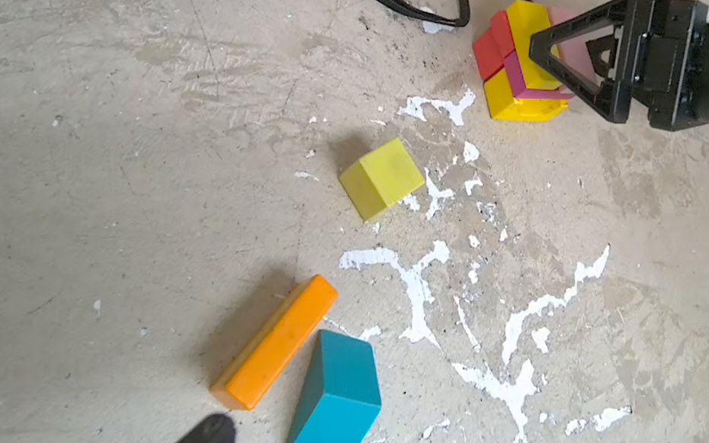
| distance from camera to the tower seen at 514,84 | 338 millimeters |
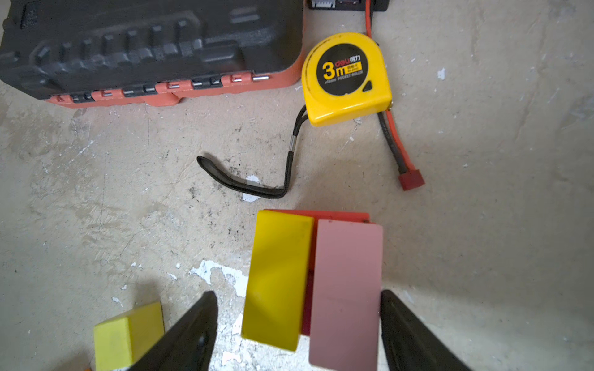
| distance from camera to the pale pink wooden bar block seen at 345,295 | 93 millimeters |
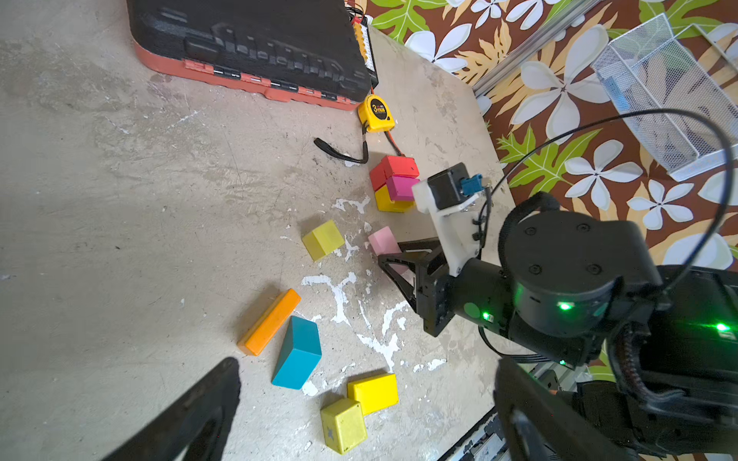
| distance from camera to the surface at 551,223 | 164 millimeters |
